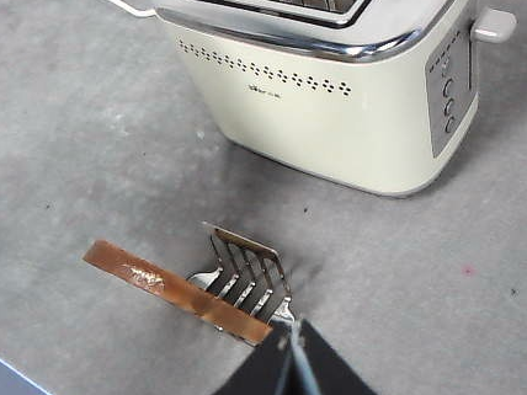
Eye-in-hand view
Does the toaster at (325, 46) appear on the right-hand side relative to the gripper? Yes
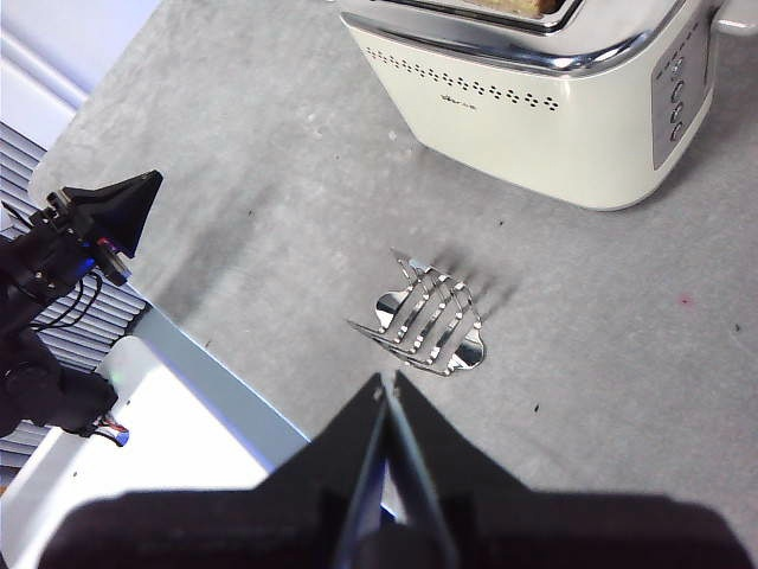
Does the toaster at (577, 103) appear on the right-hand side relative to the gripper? Yes
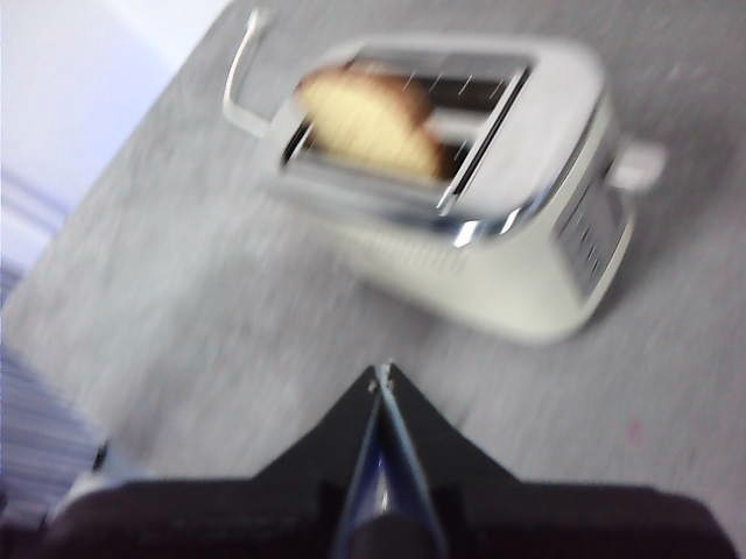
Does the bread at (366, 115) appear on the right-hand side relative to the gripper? No
